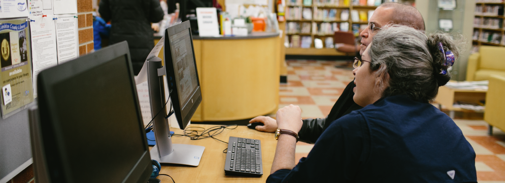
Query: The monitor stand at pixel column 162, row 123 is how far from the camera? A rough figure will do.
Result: Approx. 1.8 m
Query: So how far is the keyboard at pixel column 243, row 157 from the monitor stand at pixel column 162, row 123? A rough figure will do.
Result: Approx. 0.3 m
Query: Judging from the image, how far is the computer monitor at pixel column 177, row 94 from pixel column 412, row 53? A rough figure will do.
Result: Approx. 0.8 m
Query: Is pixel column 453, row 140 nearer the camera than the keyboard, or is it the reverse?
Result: Pixel column 453, row 140
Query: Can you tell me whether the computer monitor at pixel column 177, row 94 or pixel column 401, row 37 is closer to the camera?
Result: Pixel column 401, row 37
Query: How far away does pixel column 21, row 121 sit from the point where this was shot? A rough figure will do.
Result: Approx. 1.6 m
